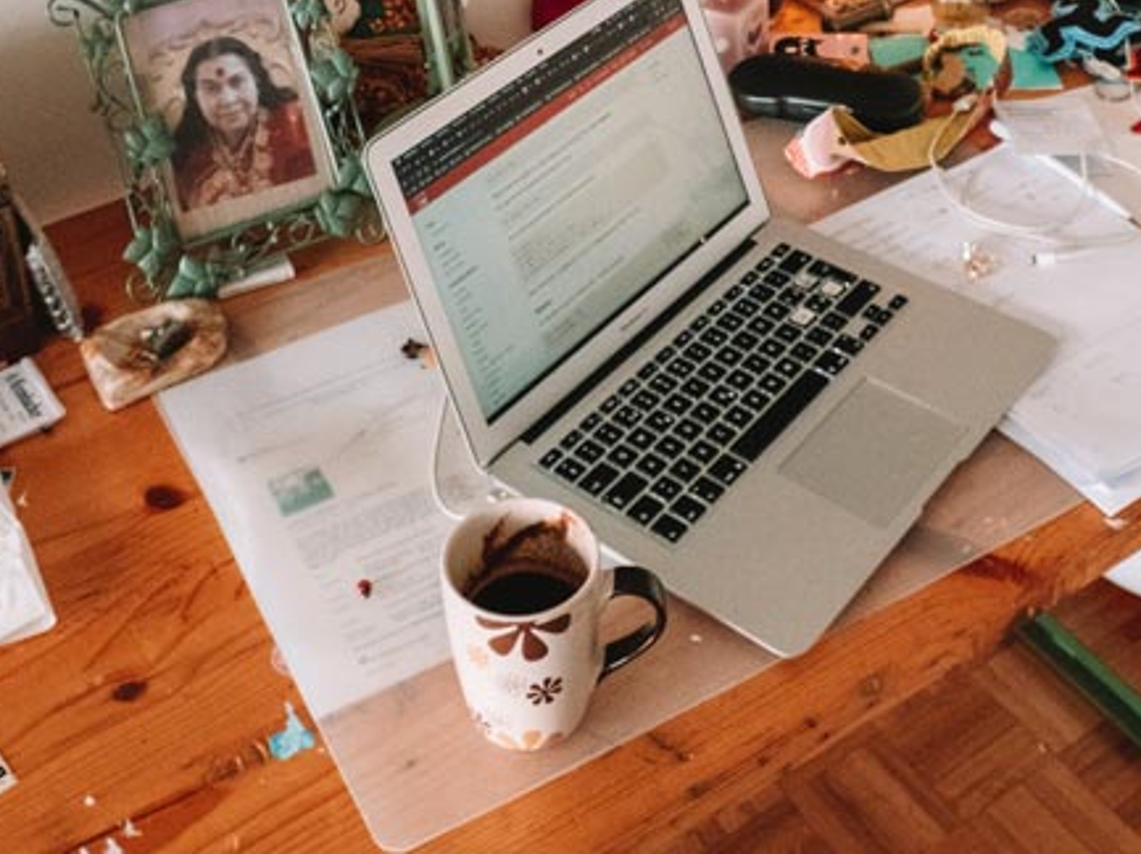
**Question:** Give me the depth of the framed portrait photo seen at (222, 106). Tell me briefly.
**Answer:** Estimated at 1.31 m.

**Question:** For the white coffee mug seen at (536, 618) and the laptop keyboard seen at (723, 391), whose distance to the camera is larger? Answer in a sentence.
**Answer:** The laptop keyboard is farther.

**Question:** Estimate, in the real 3D scene, the distance from the laptop seen at (681, 322) to the framed portrait photo seen at (222, 106). Tell me briefly.
**Answer:** Just about 0.32 m.

**Question:** How far back from the lens is the paper with text seen at (1102, 322)? Answer in a sentence.
**Answer:** That's 1.23 m.

**Question:** does pixel (233, 64) sit closer to the lens than pixel (891, 607) does
Write 1 for yes and 0 for no.
**Answer:** 0

**Question:** Can you measure pixel (602, 30) to the paper with text seen at (1102, 322)? Answer in a sentence.
**Answer:** I'd say 0.34 m.

**Question:** Tell me the distance between the camera and the laptop seen at (681, 322). Tell me briefly.
**Answer:** 1.24 m.

**Question:** Tell me the distance between the camera and pixel (1002, 423). Tell me briefly.
**Answer:** Estimated at 1.18 m.

